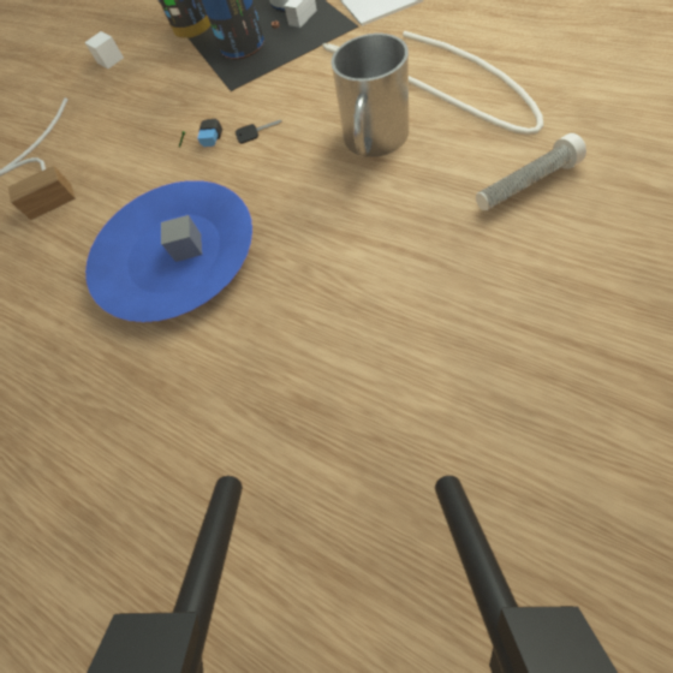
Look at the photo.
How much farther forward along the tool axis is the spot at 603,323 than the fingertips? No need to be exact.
Looking down the gripper's axis, the fingertips are behind the spot at 603,323 by 8 inches.
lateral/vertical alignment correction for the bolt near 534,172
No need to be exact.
Before approaching the bolt near 534,172, the arm must first move 8 inches right and 5 inches up.
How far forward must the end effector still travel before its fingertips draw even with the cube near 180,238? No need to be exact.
In the gripper's forward direction, the gap from the tips to the cube near 180,238 measures 12 inches.
